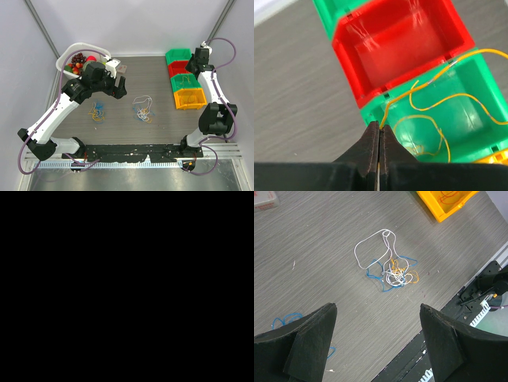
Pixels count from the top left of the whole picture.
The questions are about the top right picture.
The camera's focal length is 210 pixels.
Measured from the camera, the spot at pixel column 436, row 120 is 33.0 centimeters away.
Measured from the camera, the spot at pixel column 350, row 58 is 33.3 centimeters away.
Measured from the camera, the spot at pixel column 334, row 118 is 37.4 centimeters away.
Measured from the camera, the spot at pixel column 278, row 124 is 39.9 centimeters away.
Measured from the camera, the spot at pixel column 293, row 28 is 40.8 centimeters away.
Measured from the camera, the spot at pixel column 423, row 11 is 34.4 centimeters away.
